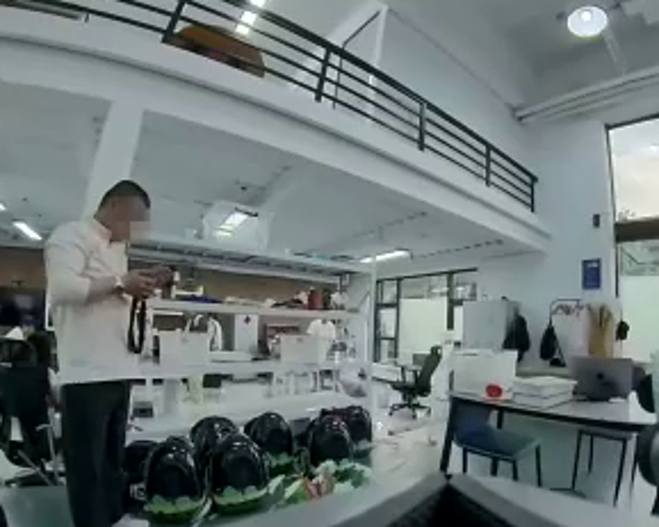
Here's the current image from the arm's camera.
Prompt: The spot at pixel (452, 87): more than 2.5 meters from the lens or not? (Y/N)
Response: Y

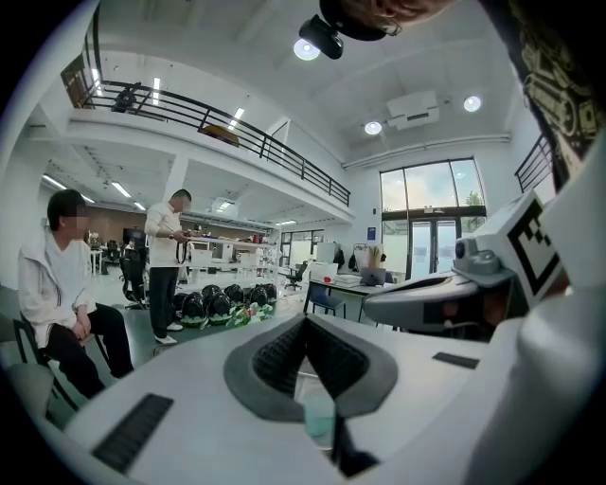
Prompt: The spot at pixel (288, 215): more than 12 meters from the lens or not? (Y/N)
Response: N

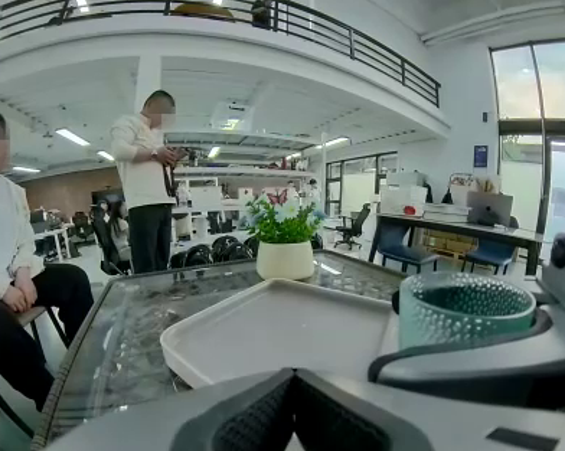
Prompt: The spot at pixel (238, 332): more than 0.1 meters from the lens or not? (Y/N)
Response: Y

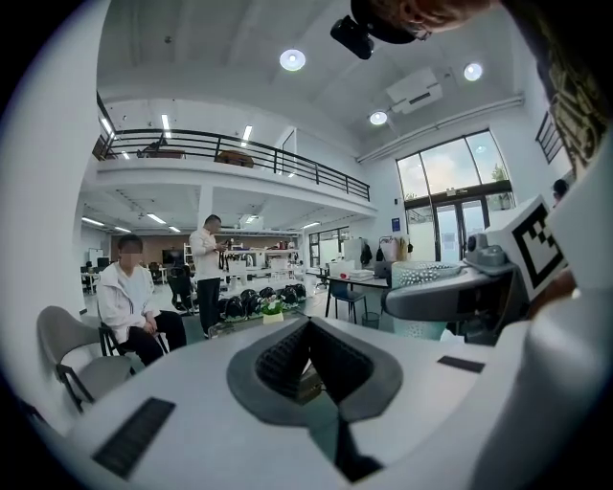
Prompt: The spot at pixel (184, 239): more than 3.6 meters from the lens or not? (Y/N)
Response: Y

